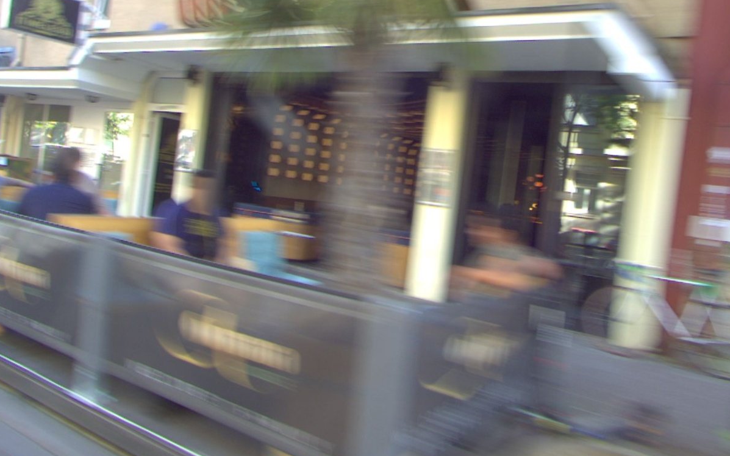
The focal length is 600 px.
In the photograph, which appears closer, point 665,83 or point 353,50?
point 353,50

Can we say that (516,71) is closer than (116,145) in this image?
Yes

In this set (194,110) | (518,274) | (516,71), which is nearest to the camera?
(518,274)

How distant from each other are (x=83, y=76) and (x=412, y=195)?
8.14 metres

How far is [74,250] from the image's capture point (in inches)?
144

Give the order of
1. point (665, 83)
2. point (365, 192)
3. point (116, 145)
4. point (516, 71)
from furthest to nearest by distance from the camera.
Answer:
point (116, 145)
point (516, 71)
point (665, 83)
point (365, 192)

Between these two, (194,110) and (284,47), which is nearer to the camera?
(284,47)

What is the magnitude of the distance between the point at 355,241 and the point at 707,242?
4388 mm

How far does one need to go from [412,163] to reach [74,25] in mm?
8295

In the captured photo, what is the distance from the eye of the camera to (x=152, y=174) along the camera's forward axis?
1171 cm

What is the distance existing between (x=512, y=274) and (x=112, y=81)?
9856 millimetres

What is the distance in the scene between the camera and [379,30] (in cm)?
291

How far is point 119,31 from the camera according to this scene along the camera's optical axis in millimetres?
11896

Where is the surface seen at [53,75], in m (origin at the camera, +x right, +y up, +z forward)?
(-5.40, 2.57, 10.93)

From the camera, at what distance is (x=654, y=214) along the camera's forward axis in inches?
239

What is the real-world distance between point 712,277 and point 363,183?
13.9ft

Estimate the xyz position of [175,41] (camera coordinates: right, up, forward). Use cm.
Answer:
(-274, 262, 892)

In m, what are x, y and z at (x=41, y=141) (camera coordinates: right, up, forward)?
(-7.00, 1.84, 13.74)

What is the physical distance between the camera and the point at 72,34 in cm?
994

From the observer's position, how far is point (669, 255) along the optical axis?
19.7 ft

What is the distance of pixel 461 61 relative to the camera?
3525 millimetres

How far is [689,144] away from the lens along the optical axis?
19.4ft

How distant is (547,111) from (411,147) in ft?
24.1
